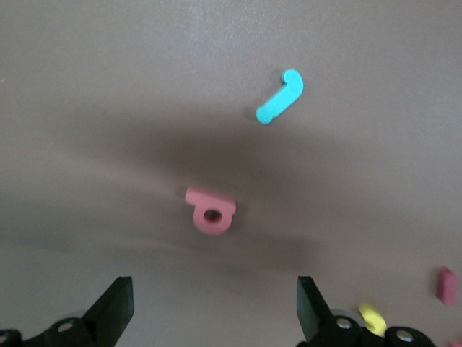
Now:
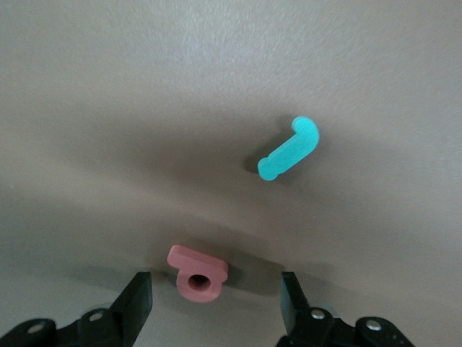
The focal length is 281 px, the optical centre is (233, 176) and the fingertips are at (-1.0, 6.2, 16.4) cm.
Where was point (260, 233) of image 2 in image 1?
[261, 171]
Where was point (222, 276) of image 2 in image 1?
[231, 210]
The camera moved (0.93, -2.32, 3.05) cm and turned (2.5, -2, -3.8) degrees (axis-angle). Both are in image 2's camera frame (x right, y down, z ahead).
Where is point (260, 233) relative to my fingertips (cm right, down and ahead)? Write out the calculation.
In image 1: (261, 171)
Lens distortion: small
Without the rotation = (261, 171) rotated by (-2.5, 2, 3.8) degrees = (271, 185)
Shift in y = 185 − 233 = -48 px
Pixels from centre = 185 − 176 = 9 px
Depth = (focal length × move down − pixels from centre × move ahead) / shift = (281 × (-2.32) − 9 × 3.05) / (-48) = (-651.92 − 27.45) / (-48) = -679.37 / (-48) = 14.2 cm
Right of the camera = (x − centre x) × depth / focal length = (260 − 233) × 14.2 / 281 = 1.4 cm
Down from the camera = (y − centre y) × depth / focal length = (233 − 176) × 14.2 / 281 = 2.9 cm
Offset = (right, down, depth) − fingertips = (1.4, 2.9, 14.2) − (-1.0, 6.2, 16.4) = (2.4, -3.3, -2.2) cm
Between the fingers? no
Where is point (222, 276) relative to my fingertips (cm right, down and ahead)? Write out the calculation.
In image 1: (231, 210)
Lens distortion: small
Without the rotation = (231, 210) rotated by (-2.5, 2, 3.8) degrees = (238, 223)
Shift in y = 223 − 276 = -53 px
Pixels from centre = 223 − 176 = 47 px
Depth = (focal length × move down − pixels from centre × move ahead) / shift = (281 × (-2.32) − 47 × 3.05) / (-53) = (-651.92 − 143.35) / (-53) = -795.27 / (-53) = 15.0 cm
Right of the camera = (x − centre x) × depth / focal length = (222 − 233) × 15.0 / 281 = -0.6 cm
Down from the camera = (y − centre y) × depth / focal length = (276 − 176) × 15.0 / 281 = 5.3 cm
Offset = (right, down, depth) − fingertips = (-0.6, 5.3, 15.0) − (-1.0, 6.2, 16.4) = (0.4, -0.9, -1.4) cm
Between the fingers? yes
